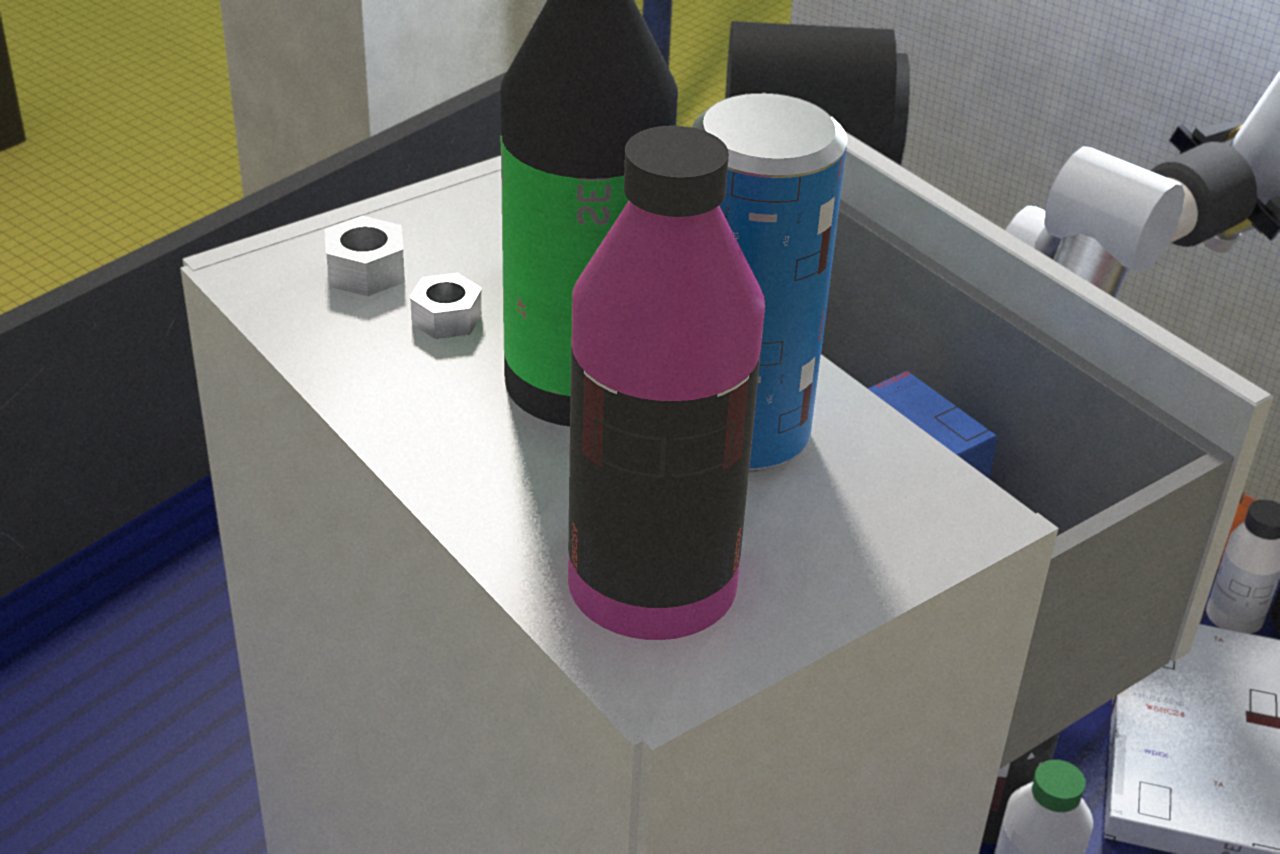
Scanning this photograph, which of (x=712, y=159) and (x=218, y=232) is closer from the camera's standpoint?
(x=712, y=159)

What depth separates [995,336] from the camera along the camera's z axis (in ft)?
2.721

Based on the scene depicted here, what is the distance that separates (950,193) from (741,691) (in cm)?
133.2

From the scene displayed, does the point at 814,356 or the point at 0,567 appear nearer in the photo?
the point at 814,356

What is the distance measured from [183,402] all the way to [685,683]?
0.884m

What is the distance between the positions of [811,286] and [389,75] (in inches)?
60.14

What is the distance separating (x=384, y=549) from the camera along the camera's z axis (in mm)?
673

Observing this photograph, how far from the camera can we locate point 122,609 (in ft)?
4.285

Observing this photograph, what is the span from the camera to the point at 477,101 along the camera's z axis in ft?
4.892

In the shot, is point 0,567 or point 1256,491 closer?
point 0,567

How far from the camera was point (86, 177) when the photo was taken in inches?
125.19

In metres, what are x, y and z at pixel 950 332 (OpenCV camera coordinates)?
(0.151, -0.046, 0.855)

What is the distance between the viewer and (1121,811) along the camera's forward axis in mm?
1161

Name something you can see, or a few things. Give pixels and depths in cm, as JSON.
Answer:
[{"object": "bottle", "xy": [1248, 571], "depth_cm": 129.2}]

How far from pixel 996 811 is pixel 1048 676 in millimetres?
418

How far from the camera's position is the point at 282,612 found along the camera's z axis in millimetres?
811

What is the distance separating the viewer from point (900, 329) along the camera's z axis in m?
0.885

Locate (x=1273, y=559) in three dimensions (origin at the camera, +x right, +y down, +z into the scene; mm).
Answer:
(462, 97, 1284)
